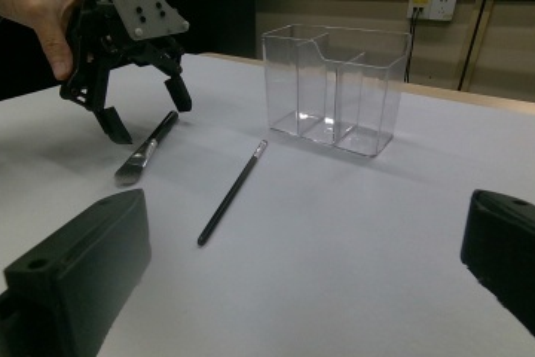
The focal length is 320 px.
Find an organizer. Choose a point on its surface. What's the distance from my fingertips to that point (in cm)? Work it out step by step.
Where the fingertips would meet: pixel (301, 202), depth ≈ 11.2 cm
Organizer: pixel (335, 66), depth ≈ 27.7 cm
Ahead = object depth - fingertip depth = 27.7 - 11.2 = 16.5 cm
Right of the fingertips ≈ 4.3 cm
Down from the fingertips ≈ -10.5 cm
Straight-line distance = √(ahead² + right² + down²) = √(16.5² + 4.3² + (-10.5)²) = 20.0 cm
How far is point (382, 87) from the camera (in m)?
0.264
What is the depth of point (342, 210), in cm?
24.7
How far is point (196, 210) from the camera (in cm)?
25.5
